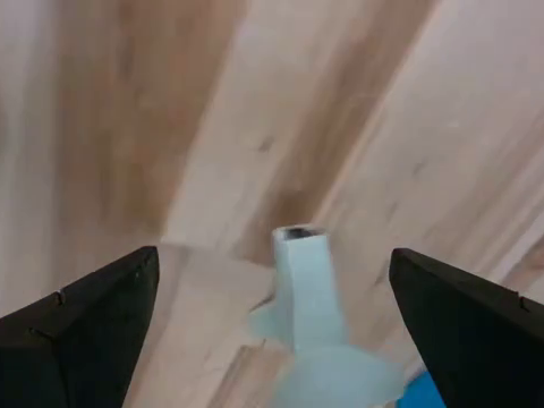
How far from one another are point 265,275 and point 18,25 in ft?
0.323

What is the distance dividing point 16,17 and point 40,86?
15 mm

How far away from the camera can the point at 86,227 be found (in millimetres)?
104

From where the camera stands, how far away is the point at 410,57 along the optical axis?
9.8 centimetres

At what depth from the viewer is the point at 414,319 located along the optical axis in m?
0.098

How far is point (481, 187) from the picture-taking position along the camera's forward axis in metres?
0.126

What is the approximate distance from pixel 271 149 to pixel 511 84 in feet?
0.230

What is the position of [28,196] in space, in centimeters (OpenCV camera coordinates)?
(-6.7, -0.2, 9.6)

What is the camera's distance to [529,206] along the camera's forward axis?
13.5 centimetres

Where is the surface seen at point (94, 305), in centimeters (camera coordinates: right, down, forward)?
(-3.4, 2.0, 6.8)

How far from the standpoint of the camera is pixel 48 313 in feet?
0.209

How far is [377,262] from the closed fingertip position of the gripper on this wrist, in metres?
0.044

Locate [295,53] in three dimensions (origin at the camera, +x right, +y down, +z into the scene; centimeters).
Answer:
(0.6, -3.7, 9.2)

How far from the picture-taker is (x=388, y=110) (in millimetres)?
105

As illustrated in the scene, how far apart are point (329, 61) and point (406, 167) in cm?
4.2

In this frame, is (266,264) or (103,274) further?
(266,264)

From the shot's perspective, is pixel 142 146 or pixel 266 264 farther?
pixel 266 264

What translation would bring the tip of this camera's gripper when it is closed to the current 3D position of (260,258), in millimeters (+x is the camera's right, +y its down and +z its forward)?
(-5, -2, 14)

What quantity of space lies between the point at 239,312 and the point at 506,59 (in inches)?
4.46

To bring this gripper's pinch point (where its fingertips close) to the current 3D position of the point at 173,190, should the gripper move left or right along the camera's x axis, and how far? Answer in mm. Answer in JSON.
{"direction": "left", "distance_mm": 30}

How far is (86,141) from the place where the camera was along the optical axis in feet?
0.300

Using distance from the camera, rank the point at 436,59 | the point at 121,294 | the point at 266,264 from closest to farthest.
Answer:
the point at 121,294 < the point at 436,59 < the point at 266,264

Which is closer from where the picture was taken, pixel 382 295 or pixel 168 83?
pixel 168 83

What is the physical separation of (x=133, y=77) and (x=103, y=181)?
0.030 m

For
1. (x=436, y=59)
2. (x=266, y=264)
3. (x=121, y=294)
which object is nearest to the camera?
(x=121, y=294)

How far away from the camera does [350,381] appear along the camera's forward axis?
0.315 ft

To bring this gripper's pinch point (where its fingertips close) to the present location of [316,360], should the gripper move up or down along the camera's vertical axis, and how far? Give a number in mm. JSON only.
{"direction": "down", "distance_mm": 22}
